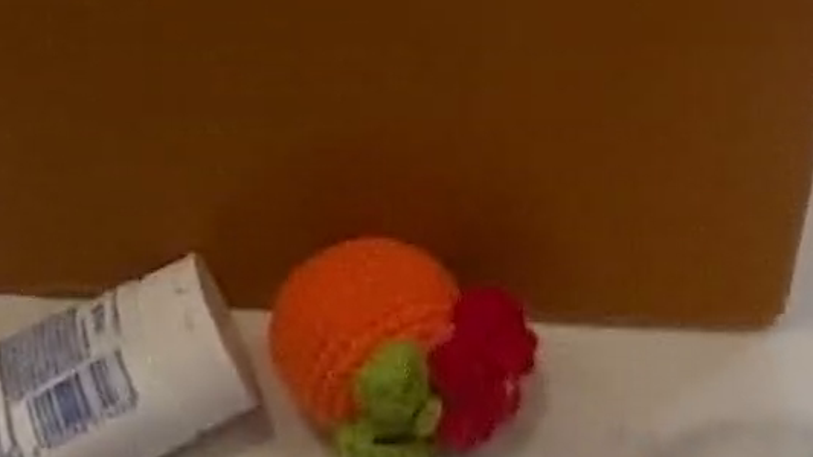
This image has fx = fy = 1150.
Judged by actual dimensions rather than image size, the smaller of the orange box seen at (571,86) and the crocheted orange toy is the crocheted orange toy.
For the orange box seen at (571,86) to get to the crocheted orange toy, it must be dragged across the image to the left.
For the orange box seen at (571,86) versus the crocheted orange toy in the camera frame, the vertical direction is up.
